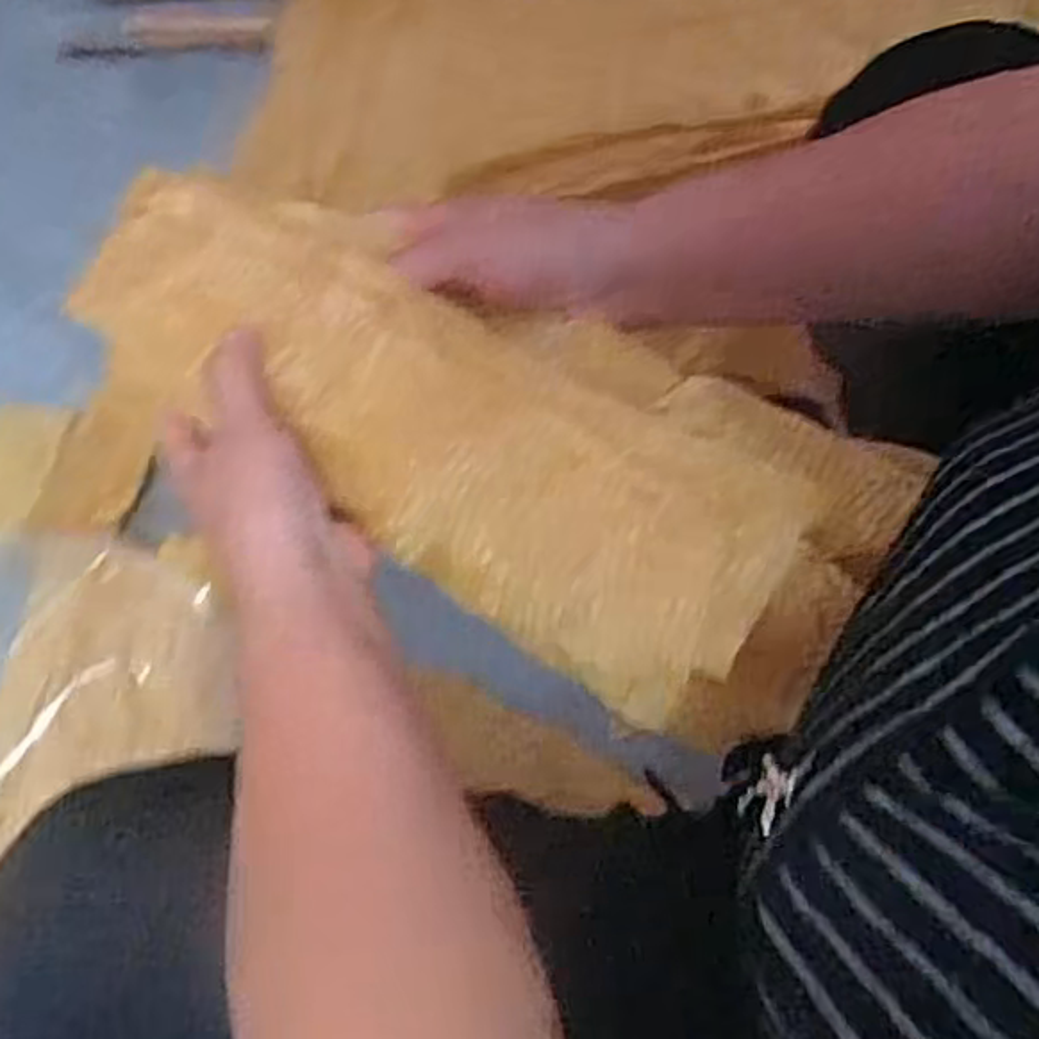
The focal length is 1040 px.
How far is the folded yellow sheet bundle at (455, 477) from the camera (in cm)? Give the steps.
Opposite edges: (68, 298), (843, 618)
Real size ≈ 35.1 cm
Apparent size = √((843 − 68)² + (618 − 298)²) = 838 px
Depth = focal length × real size ÷ apparent size = 1040 × 35.1 ÷ 838 = 43.6 cm
